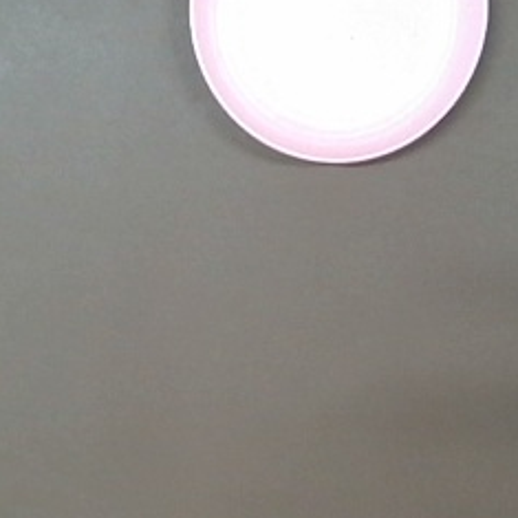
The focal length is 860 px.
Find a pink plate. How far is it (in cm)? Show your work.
Position in the image: (340, 7)
Opposite edges: (190, 6), (486, 6)
Size in pixels = 486 - 190 = 296 px
Real size ≈ 19.7 cm
Depth = focal length * real size / size in pixels = 860 * 19.7 / 296 = 57.2 cm
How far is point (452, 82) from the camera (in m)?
0.582
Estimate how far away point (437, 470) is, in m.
0.665
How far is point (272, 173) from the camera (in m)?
0.617
